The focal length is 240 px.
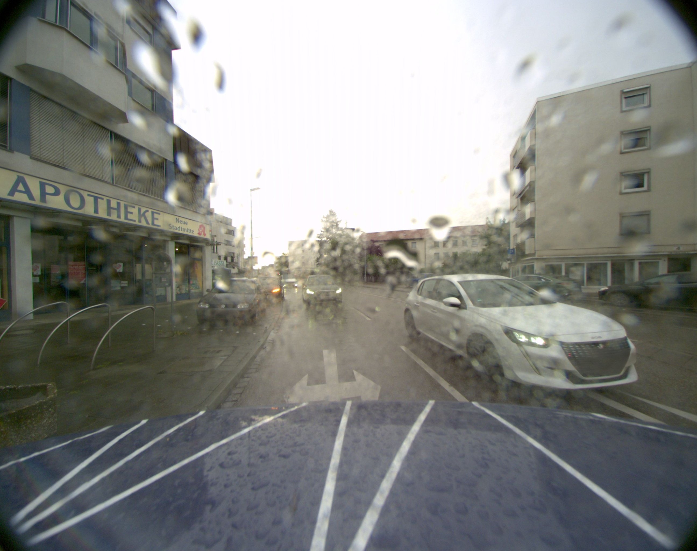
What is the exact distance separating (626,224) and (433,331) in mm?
21317

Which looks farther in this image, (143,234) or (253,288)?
(143,234)

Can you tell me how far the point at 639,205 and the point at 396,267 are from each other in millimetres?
25183

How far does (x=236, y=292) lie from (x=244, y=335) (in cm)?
378

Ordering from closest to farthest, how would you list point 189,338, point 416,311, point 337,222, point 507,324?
1. point 507,324
2. point 416,311
3. point 189,338
4. point 337,222

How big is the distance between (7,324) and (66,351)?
4.34m

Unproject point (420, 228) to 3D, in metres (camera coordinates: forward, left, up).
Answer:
(59.40, -17.12, 12.04)

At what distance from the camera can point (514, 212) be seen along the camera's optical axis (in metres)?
25.6

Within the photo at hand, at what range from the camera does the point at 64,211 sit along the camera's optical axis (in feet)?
26.1

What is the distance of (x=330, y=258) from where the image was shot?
53861 mm

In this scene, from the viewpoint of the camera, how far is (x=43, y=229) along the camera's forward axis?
27.7 feet

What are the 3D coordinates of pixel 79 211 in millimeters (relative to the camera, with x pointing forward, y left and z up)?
(8354, 9236, 2259)

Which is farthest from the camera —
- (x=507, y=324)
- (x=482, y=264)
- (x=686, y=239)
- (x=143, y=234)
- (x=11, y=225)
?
(x=482, y=264)

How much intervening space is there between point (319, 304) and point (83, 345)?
7.34 metres

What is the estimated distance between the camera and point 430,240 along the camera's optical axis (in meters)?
54.5

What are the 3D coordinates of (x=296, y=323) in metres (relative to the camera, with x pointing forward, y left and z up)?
(8.49, 1.86, -1.58)

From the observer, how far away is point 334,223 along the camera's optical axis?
60.4 meters

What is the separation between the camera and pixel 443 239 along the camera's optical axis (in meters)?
53.6

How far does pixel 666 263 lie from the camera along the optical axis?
15784mm

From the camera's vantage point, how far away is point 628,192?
1642cm

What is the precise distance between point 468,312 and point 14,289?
1193 cm

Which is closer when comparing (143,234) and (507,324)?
(507,324)

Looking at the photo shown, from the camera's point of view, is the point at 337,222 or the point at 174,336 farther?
the point at 337,222
